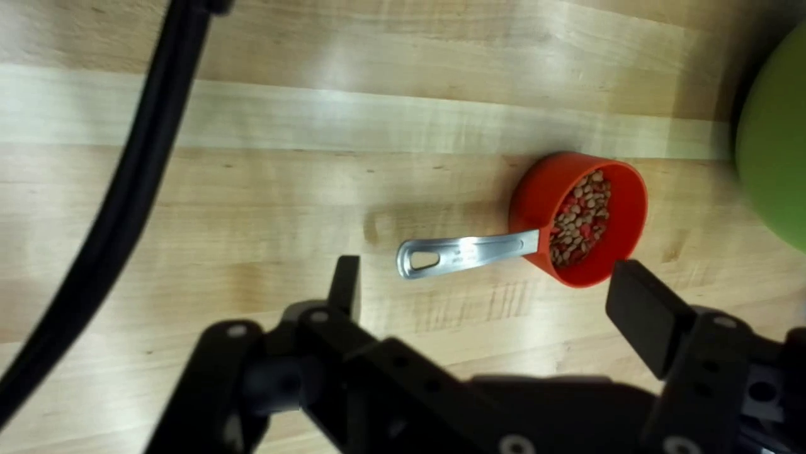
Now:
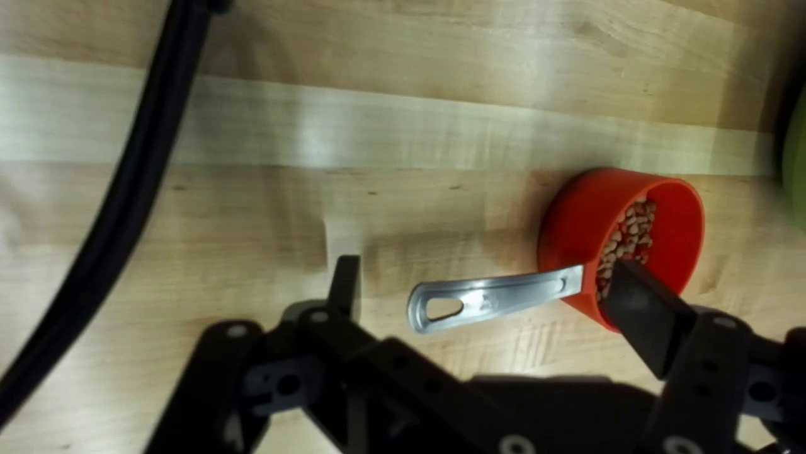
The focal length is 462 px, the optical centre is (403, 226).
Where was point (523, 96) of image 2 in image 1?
[493, 94]
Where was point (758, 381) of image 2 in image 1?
on the gripper
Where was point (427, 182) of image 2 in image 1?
[414, 163]
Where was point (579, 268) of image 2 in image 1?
[536, 232]
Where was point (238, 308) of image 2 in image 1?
[269, 257]
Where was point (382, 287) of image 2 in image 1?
[379, 245]
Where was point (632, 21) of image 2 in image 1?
[588, 30]
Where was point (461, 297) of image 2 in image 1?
[440, 251]
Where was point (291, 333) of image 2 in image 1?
on the gripper
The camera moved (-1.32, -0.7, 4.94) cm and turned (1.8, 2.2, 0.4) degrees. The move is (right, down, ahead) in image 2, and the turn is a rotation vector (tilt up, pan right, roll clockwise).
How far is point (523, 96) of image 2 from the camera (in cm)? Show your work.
In image 1: (493, 94)
Lens distortion: small
With the camera's turn undone = (493, 94) rotated by (-1.8, -2.2, -0.4) degrees = (473, 110)
Disparity in x = 473 − 523 = -50 px
Pixels from centre = 473 − 403 = 70 px
Depth = (focal length × move right − pixels from centre × move ahead) / disparity = (462 × (-1.32) − 70 × 4.94) / (-50) = (-609.84 − 345.8) / (-50) = -955.64 / (-50) = 19.1 cm
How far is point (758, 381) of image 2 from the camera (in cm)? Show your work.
In image 1: it moves with the camera, so can't triangulate
Depth by eye ≈ 11.4 cm
